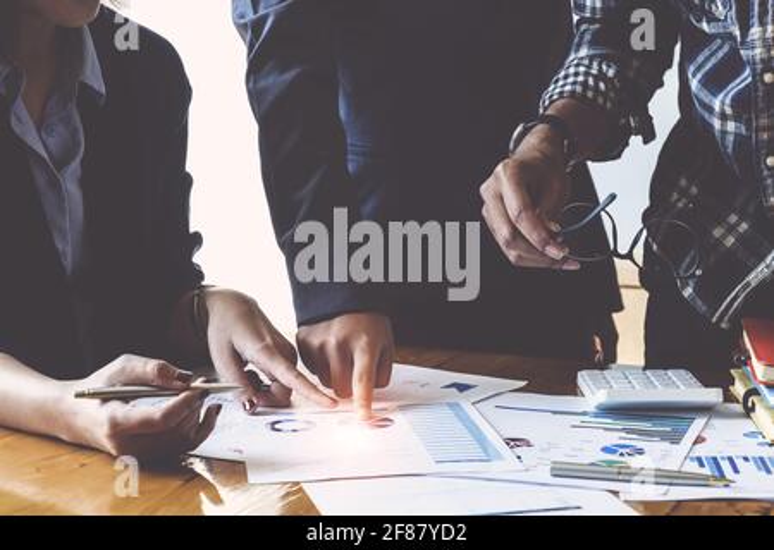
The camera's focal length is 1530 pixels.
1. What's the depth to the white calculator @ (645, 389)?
Looks like 4.6 ft.
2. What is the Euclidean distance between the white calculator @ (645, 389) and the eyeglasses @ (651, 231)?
Roughly 0.9 ft in a straight line.
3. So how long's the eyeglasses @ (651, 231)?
It comes to about 0.5 ft.
